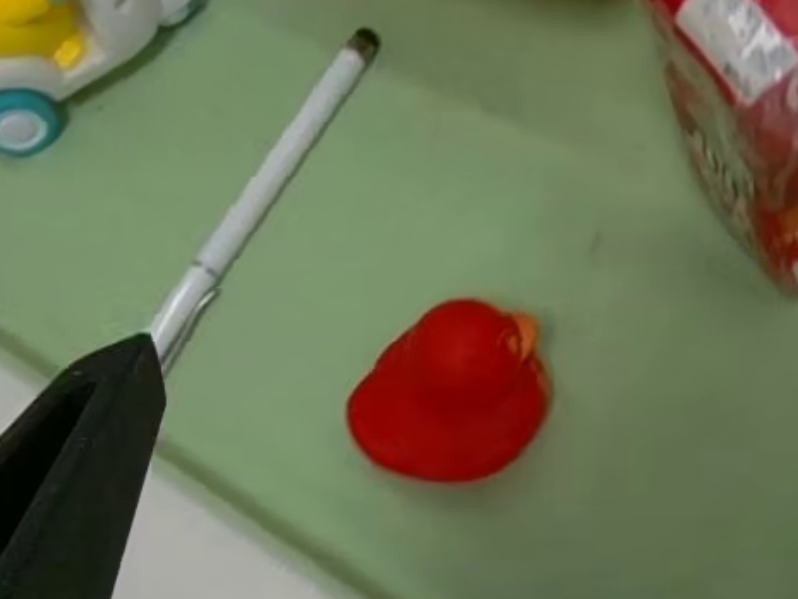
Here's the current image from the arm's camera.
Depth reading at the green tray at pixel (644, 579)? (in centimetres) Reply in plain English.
Seen from the camera, the green tray at pixel (644, 579) lies at a depth of 26.6 cm.

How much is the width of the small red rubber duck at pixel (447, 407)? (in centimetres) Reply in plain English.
The span of the small red rubber duck at pixel (447, 407) from edge to edge is 5.1 cm.

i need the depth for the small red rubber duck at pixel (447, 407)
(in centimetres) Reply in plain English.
The distance between the lens and the small red rubber duck at pixel (447, 407) is 26.4 cm.

